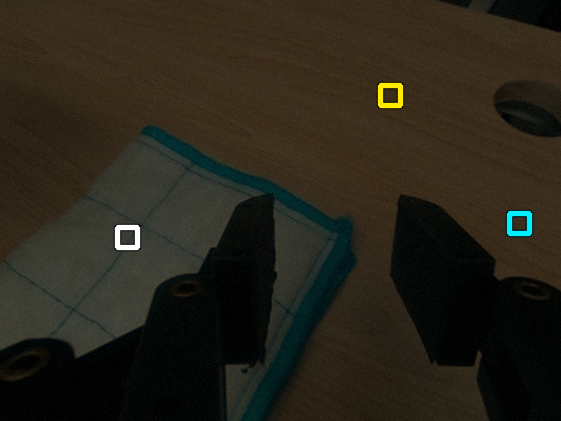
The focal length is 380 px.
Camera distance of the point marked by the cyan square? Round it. 0.18 meters
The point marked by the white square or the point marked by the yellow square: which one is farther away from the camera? the point marked by the yellow square
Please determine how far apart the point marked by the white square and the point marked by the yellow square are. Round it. 0.17 meters
